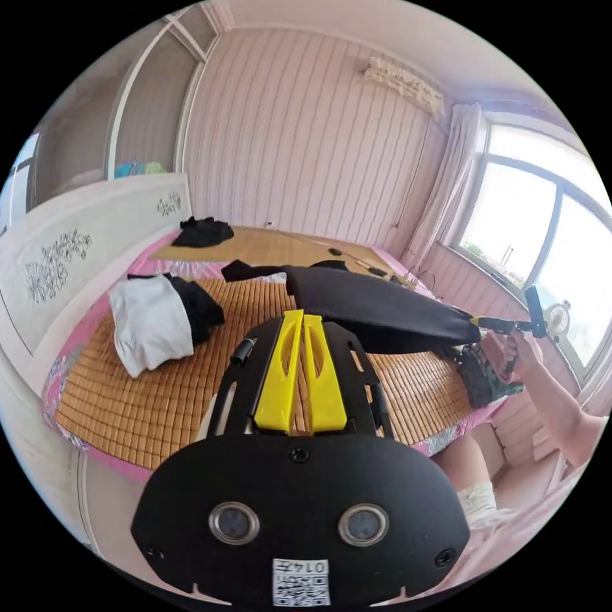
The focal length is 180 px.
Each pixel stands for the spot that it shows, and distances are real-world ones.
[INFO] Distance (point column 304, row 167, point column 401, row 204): 1.19 m
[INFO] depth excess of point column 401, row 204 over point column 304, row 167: 0.28 m
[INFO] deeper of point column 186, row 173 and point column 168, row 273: point column 186, row 173
